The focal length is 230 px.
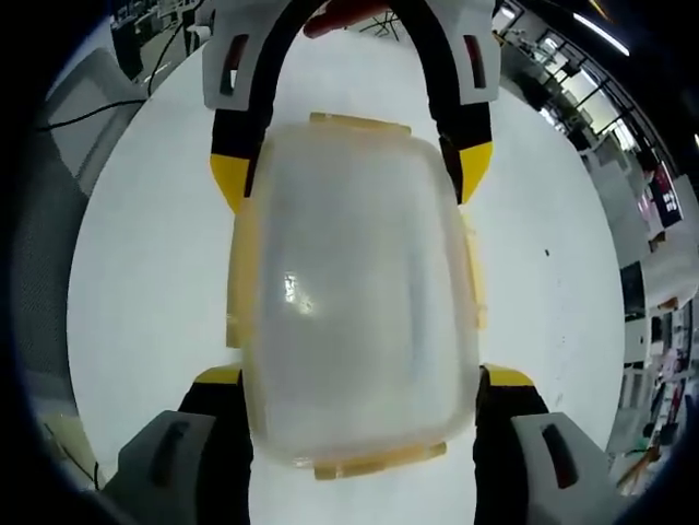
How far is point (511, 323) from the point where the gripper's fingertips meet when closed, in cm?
15.6

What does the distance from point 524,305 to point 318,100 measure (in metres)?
0.32

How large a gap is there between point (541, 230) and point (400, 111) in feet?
0.80

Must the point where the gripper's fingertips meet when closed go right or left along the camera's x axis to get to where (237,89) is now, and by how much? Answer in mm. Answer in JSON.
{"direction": "left", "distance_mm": 57}

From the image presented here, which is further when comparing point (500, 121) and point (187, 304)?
point (500, 121)

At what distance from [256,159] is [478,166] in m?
0.11

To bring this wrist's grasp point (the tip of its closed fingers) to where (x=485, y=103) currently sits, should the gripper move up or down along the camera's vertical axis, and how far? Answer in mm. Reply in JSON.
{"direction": "up", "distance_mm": 128}

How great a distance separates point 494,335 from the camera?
0.597ft

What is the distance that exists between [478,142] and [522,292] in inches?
7.41

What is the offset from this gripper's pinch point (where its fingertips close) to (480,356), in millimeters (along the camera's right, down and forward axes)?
(95, 23, 44)

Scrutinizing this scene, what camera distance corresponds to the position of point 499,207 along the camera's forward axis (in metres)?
0.23

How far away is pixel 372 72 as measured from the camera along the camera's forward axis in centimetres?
25.1

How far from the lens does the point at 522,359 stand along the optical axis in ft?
0.60

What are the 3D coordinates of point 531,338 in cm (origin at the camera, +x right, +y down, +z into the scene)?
(19.0, 7.9, 19.3)

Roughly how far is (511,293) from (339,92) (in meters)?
0.30

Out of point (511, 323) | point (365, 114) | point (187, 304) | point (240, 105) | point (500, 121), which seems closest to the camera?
point (240, 105)

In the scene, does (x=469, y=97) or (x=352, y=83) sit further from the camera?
(x=352, y=83)

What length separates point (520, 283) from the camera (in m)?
0.21

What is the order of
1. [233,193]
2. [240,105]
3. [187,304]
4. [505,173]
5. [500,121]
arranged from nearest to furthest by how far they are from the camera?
[240,105], [233,193], [187,304], [505,173], [500,121]

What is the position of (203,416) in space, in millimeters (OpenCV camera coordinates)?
(-53, 51, 53)

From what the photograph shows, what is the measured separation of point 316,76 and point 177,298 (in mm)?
297

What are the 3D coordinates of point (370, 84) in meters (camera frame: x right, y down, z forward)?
(0.017, -0.241, 0.238)

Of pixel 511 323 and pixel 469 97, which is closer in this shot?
pixel 469 97

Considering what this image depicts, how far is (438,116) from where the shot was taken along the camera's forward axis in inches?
3.42

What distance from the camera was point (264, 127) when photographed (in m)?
0.08

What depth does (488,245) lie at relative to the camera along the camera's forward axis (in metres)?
0.21

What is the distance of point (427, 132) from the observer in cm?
23.0
